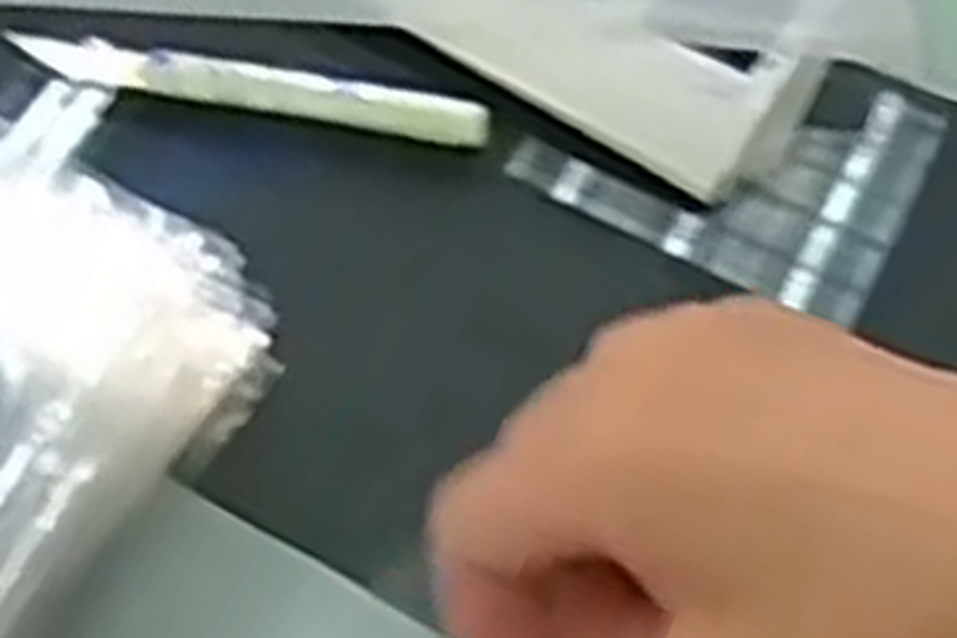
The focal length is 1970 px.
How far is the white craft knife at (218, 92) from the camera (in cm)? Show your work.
Edges: (15, 49), (491, 131)
Physical size parallel to the image plane ≈ 11.0 cm
Size in the image = √((491 - 15)² + (131 - 49)²) = 483 px
Depth = focal length · physical size / size in the image = 1970 · 11.0 / 483 = 44.9 cm
